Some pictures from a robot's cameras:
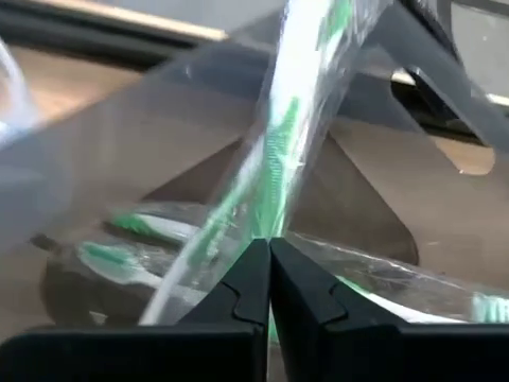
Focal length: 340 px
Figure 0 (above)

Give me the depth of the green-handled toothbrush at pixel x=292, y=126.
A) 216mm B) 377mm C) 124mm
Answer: C
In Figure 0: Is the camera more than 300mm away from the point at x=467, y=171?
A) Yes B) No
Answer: B
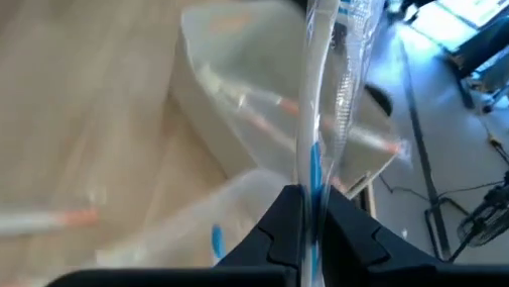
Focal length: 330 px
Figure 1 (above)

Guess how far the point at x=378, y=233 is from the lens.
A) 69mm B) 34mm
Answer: A
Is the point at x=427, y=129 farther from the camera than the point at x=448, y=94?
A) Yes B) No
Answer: B
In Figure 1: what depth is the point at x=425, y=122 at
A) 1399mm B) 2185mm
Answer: B
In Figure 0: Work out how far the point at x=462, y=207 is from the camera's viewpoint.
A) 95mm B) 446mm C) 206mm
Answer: C
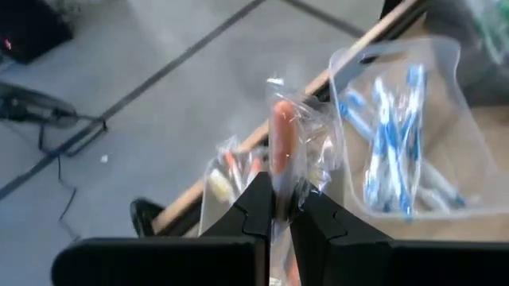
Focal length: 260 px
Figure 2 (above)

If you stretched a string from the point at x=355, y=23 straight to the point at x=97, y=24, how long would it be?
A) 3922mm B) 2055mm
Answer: B
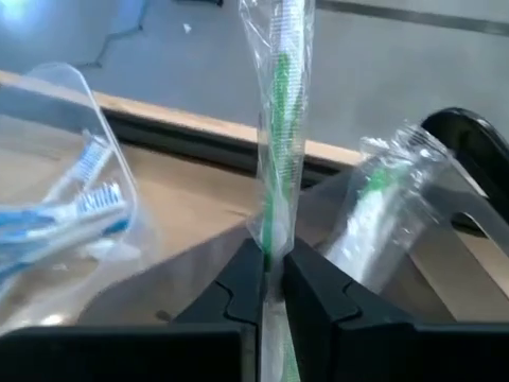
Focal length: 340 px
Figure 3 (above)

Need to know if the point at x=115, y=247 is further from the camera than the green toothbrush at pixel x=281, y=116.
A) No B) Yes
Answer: B
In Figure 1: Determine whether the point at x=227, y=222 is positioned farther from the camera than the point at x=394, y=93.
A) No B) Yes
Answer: A
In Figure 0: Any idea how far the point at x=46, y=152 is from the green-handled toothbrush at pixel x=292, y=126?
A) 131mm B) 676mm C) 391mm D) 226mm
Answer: A
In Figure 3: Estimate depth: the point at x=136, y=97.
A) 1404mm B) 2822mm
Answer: A
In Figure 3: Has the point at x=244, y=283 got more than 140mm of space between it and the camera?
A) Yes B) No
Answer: B
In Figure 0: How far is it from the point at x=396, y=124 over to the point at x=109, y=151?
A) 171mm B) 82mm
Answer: A
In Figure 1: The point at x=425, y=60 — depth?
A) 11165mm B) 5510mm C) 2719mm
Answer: C
